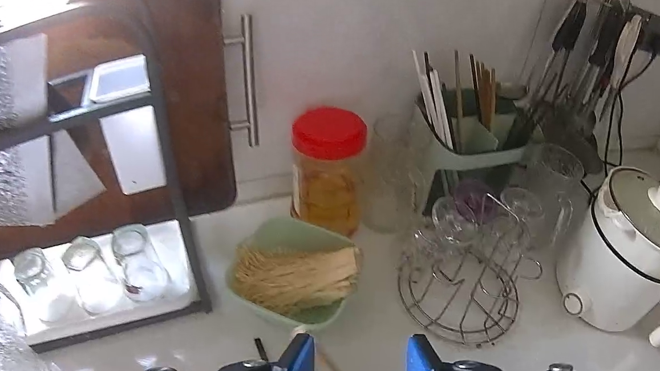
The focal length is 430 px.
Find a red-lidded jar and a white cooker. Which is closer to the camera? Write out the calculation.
Red-lidded jar: pixel (328, 138), depth ≈ 49.6 cm
White cooker: pixel (639, 235), depth ≈ 43.9 cm
Comparison: 43.9 < 49.6
Closer: white cooker
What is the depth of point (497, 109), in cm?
61.1
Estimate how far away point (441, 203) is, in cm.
49.1
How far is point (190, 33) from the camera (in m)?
0.38
